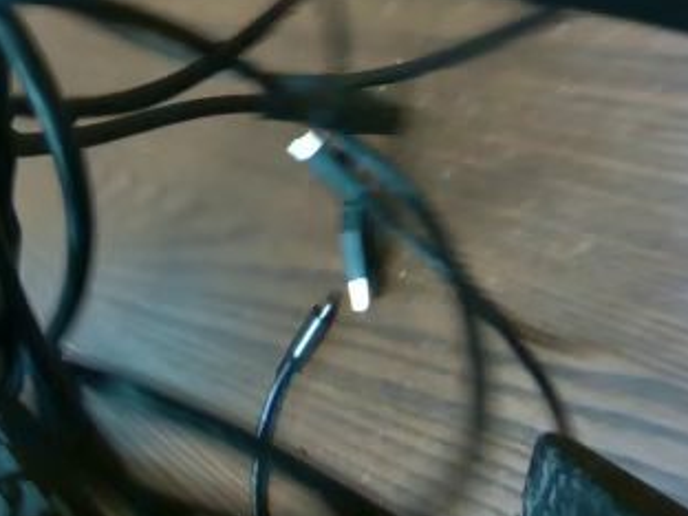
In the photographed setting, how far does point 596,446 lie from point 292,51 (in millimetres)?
194

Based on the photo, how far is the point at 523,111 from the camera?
0.798 ft

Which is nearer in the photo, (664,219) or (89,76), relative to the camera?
(664,219)

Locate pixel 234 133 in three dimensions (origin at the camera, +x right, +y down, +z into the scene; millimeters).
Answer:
(-53, -60, 341)

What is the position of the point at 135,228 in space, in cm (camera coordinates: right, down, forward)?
(-12.0, -1.7, 39.9)

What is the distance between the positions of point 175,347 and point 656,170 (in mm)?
248

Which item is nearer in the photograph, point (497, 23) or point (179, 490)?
point (497, 23)

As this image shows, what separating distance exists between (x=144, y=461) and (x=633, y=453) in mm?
265

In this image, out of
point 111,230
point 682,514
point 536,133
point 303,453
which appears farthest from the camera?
point 111,230

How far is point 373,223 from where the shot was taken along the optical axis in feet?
0.936

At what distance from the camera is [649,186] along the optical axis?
22.0cm

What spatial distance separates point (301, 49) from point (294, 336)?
12.6 centimetres

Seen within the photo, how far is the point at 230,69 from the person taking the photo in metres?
0.341

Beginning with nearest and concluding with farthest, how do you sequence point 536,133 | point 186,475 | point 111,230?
1. point 536,133
2. point 186,475
3. point 111,230

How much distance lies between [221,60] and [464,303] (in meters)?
0.175

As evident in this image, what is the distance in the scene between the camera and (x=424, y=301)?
0.888ft

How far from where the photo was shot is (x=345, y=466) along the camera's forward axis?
297 millimetres

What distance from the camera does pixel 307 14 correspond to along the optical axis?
0.307 metres

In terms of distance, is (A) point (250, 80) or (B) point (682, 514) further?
(A) point (250, 80)

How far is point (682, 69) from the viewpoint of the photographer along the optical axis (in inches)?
8.36

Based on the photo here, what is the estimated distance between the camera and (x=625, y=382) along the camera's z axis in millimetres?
226

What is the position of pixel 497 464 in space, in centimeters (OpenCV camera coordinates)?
(4.9, 6.8, 25.4)

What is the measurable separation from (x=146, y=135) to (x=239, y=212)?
3.69 inches
